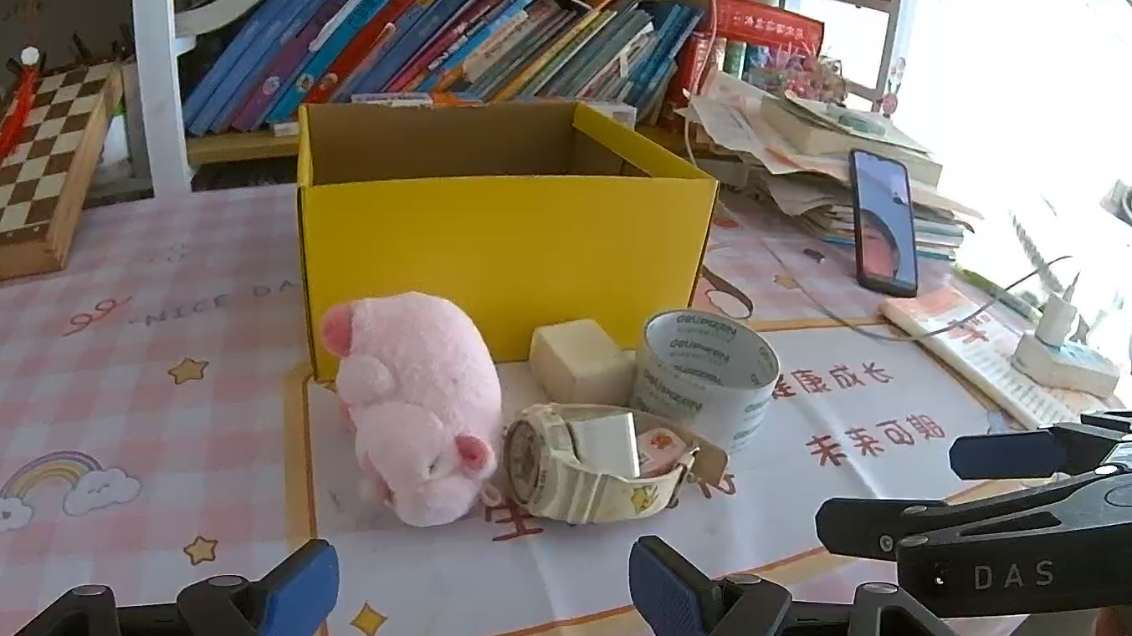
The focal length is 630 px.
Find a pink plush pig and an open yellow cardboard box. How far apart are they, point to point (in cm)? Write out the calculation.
Pink plush pig: pixel (422, 404), depth ≈ 25.3 cm
Open yellow cardboard box: pixel (501, 241), depth ≈ 32.1 cm
Offset in the image plane ≈ 9.1 cm
Depth offset = 32.1 - 25.3 = 6.8 cm
Total distance = √(offset in the image plane² + depth offset²) = √(9.1² + 6.8²) = 11.4 cm
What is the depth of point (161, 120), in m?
0.539
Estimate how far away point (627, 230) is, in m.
0.337
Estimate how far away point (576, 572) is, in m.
0.259
